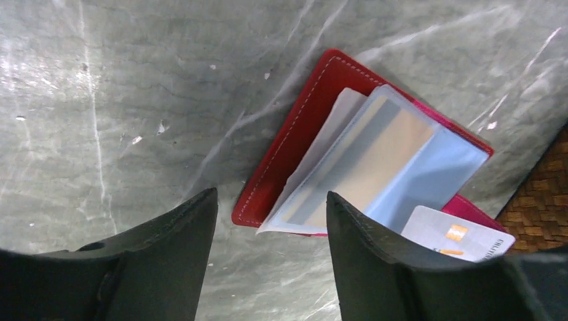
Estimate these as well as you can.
If the woven basket at (x=533, y=217) were pushed to the left in the image, would it end up nearer the photo's centre?
1) no 2) yes
=> 2) yes
Want the woven basket at (x=533, y=217) closer to the image centre? Push it from which side, left or right?
1) left 2) right
=> 2) right
